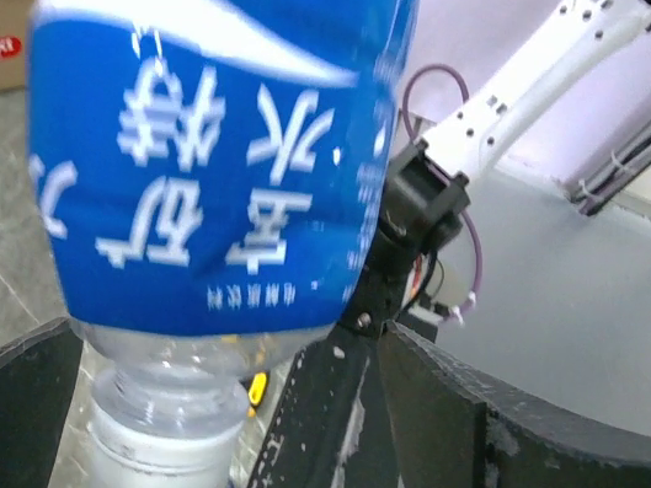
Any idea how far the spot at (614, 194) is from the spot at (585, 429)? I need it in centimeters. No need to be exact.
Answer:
76 centimeters.
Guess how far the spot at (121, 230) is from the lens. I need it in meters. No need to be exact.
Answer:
0.07 meters.
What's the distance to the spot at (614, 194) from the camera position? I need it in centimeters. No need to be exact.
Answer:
76 centimeters.
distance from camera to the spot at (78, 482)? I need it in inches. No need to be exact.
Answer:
15 inches.
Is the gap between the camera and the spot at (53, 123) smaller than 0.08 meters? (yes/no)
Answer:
Yes.
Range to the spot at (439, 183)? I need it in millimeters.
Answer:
477 millimeters.
